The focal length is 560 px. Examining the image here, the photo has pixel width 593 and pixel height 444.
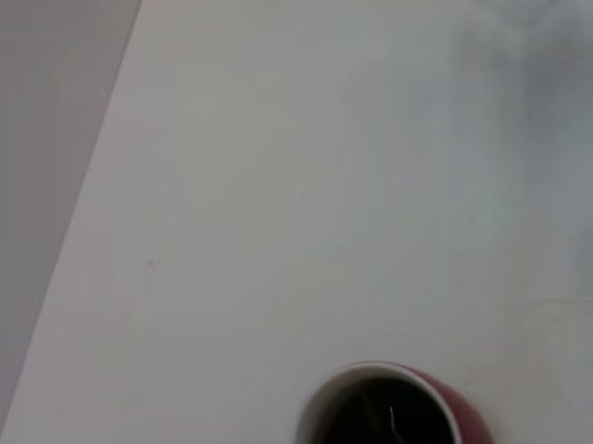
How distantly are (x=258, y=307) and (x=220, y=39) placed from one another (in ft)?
1.003

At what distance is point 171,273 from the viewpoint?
18.81 inches

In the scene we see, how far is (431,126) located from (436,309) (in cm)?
14.5

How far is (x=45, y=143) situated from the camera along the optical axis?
54.1 cm

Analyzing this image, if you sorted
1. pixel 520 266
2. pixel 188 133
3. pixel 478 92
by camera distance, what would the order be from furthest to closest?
pixel 188 133, pixel 478 92, pixel 520 266

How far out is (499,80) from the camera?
42.2 centimetres

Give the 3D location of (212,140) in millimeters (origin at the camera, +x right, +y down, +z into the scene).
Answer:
(-73, -79, 527)

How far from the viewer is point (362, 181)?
43.6 centimetres

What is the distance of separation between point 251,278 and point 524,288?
7.73 inches

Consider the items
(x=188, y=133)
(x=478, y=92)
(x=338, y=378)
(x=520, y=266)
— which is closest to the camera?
(x=338, y=378)

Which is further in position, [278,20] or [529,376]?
[278,20]

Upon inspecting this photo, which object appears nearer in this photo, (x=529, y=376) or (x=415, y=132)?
(x=529, y=376)

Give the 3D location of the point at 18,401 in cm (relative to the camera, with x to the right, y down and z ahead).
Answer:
(-23.2, 15.2, 48.5)

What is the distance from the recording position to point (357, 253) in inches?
16.15

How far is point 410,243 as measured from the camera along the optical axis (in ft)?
1.298

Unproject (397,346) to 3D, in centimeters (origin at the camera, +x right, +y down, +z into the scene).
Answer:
(6.9, 8.0, 36.9)

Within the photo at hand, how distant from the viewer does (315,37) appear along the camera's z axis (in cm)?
52.7

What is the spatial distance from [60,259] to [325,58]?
0.313m

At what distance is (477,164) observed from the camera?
0.400 metres

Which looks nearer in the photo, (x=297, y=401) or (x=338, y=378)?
(x=338, y=378)

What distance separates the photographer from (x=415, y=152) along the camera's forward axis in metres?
0.427

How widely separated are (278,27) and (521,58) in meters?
0.237

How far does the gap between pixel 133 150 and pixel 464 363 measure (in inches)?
14.97
